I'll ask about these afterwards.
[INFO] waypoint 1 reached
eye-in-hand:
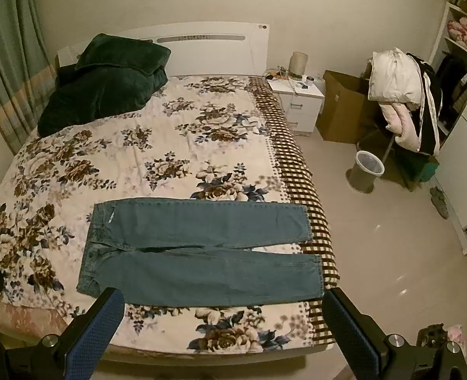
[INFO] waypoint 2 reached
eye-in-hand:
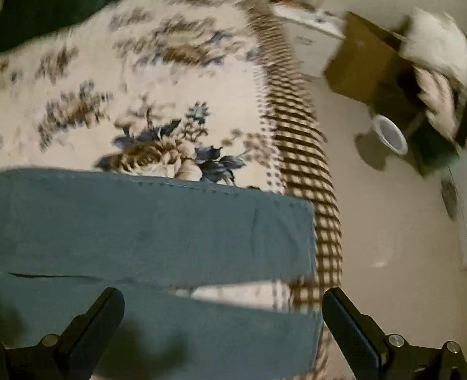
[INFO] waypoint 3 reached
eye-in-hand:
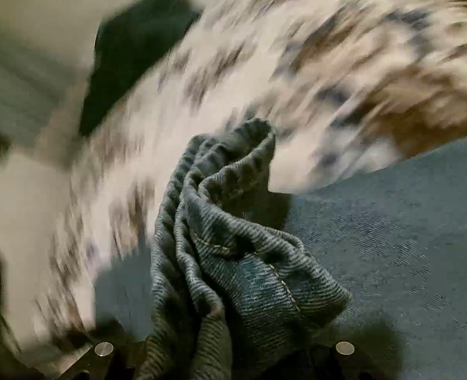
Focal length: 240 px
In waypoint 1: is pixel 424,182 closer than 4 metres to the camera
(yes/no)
yes
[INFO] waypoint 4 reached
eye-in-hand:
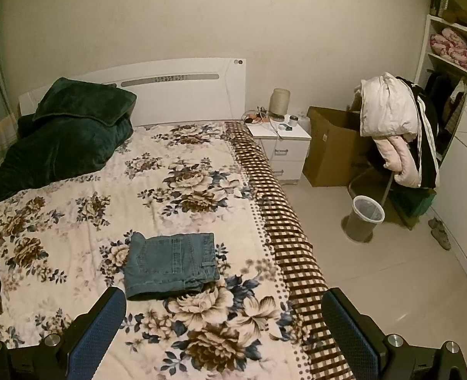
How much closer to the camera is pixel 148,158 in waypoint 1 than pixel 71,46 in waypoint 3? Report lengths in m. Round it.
0.2 metres
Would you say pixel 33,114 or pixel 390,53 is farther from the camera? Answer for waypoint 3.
pixel 33,114
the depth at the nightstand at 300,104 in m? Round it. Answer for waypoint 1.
1.7 metres
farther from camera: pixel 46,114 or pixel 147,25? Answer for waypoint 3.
pixel 46,114
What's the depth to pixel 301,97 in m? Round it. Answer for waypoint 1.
1.7 metres
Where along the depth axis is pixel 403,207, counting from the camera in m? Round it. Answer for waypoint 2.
1.0 metres
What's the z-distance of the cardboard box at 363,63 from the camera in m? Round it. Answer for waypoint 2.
1.1 metres
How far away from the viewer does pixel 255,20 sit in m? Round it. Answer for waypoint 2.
0.5 metres
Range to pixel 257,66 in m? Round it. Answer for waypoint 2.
0.4 metres
